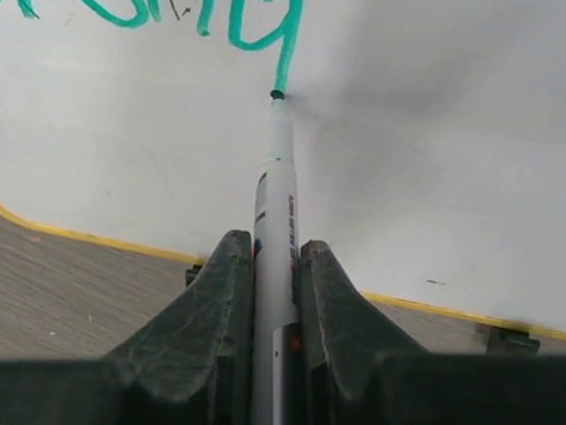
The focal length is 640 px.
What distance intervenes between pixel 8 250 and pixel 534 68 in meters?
0.28

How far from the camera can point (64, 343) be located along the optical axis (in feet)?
1.13

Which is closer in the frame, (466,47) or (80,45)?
(466,47)

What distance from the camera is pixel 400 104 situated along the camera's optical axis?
0.572 ft

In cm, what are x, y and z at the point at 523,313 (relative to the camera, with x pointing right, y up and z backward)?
(10.1, -4.2, -26.8)

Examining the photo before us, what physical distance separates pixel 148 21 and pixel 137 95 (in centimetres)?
3.5

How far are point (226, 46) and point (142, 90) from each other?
0.04 m

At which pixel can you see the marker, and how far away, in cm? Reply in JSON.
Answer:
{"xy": [276, 160], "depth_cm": 15.5}

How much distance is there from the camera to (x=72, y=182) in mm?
261

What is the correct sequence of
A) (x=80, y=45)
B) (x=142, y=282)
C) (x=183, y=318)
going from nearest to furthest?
1. (x=183, y=318)
2. (x=80, y=45)
3. (x=142, y=282)

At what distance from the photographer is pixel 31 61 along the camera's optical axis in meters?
0.20

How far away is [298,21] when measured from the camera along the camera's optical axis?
6.17 inches

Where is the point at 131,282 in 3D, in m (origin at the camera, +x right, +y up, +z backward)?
(-0.078, -0.036, -0.332)

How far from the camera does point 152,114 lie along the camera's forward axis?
8.12 inches

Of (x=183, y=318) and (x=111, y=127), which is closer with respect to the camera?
(x=183, y=318)

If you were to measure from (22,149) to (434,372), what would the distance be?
9.42 inches

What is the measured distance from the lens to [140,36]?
17.5 centimetres

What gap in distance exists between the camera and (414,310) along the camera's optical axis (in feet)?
1.03
